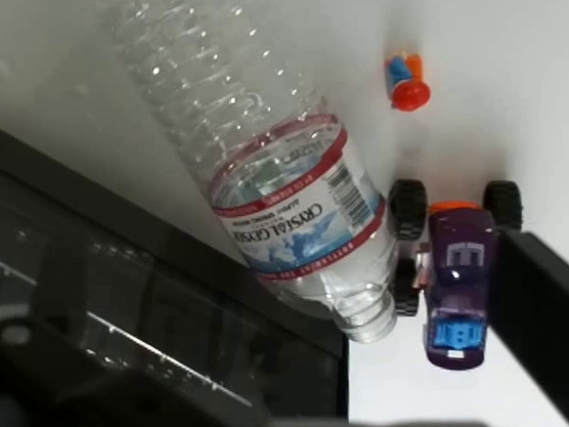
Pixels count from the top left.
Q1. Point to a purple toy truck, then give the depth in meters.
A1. [457, 280], 0.33 m

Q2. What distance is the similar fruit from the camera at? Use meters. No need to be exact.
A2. I can't answer that: there isn't a similar fruit in the photo.

